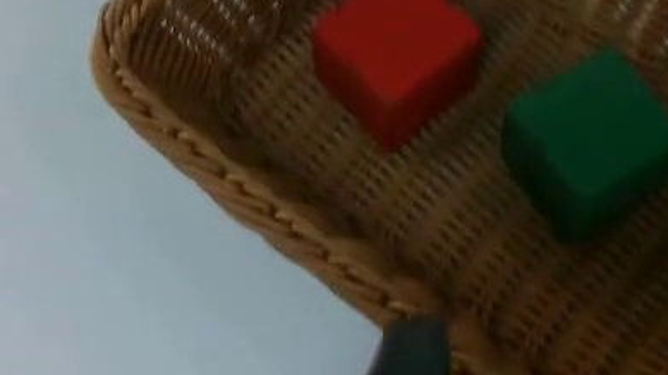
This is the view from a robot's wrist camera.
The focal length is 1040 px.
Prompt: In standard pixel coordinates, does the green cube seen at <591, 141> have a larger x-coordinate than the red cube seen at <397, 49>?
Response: yes

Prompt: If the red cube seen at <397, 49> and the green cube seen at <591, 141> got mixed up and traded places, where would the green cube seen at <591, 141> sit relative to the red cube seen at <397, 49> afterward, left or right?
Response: left

